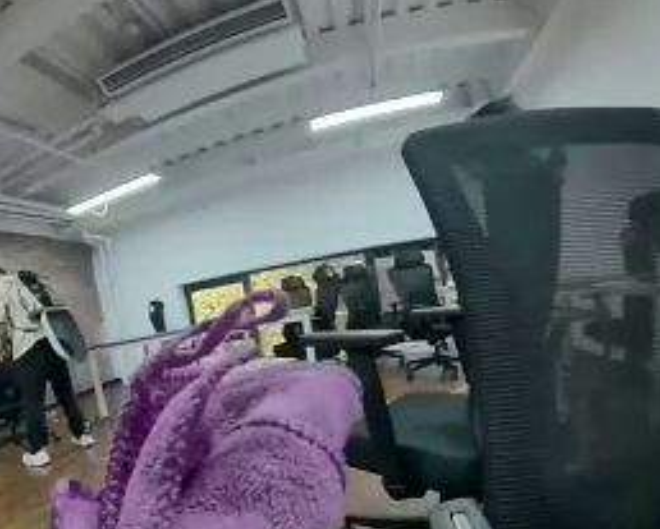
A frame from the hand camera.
Seen from the camera, the spot at pixel (x=471, y=228) lies at a depth of 0.36 m.
From the look of it, the spot at pixel (x=308, y=205) is 5.09 m from the camera.
The spot at pixel (x=80, y=272) appears at a camera distance of 4.98 m.
In this image, the depth of the spot at pixel (x=185, y=210) is roughly 5.09 m.
